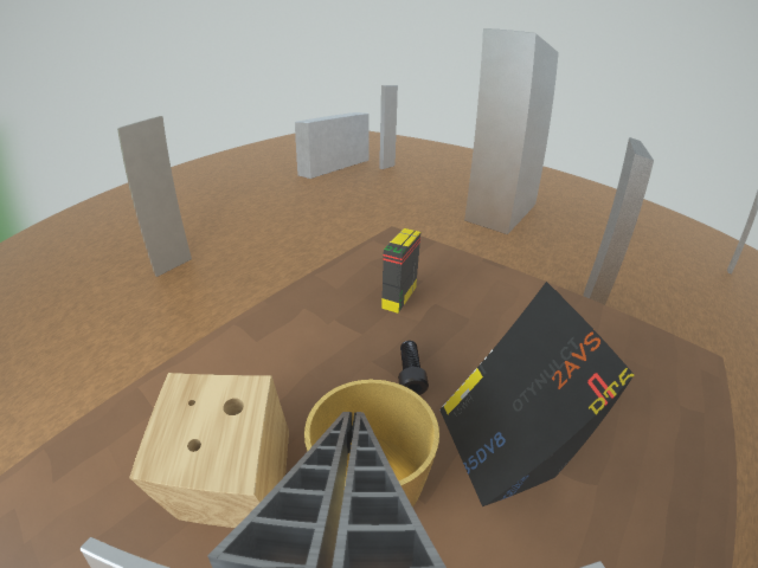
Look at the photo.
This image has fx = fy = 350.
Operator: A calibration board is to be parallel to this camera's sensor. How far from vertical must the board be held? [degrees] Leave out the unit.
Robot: 34
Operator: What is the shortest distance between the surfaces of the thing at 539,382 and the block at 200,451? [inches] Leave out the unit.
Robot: 5
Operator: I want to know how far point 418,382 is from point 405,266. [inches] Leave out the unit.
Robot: 5
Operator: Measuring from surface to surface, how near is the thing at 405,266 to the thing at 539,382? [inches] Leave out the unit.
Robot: 5
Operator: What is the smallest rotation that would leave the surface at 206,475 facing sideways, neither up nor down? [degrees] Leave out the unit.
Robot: 90
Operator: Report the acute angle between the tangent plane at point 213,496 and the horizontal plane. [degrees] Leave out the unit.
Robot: 89
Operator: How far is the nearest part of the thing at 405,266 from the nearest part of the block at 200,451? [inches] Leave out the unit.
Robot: 7
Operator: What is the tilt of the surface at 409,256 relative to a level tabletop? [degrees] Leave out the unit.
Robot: 89
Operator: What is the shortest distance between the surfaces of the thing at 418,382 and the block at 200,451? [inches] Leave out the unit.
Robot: 4
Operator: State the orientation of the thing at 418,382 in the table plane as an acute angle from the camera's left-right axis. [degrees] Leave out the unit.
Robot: 88
